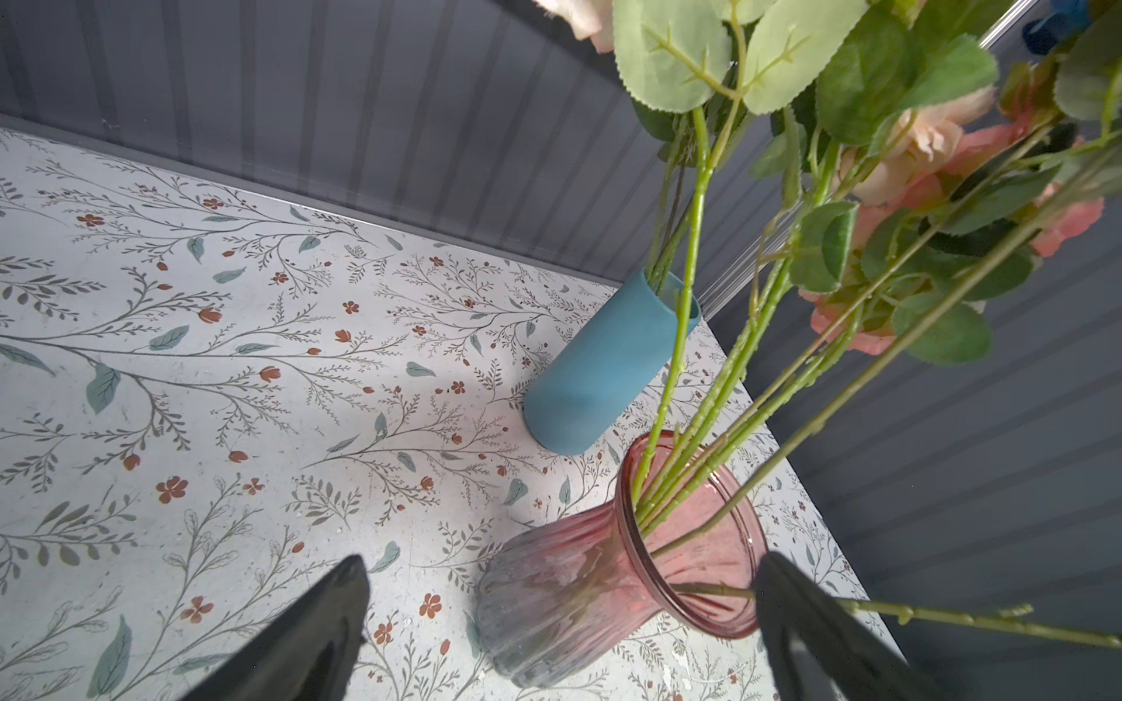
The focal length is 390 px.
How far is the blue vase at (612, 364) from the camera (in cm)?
37.6
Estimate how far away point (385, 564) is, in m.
0.31
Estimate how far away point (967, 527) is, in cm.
55.7
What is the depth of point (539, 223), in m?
0.65
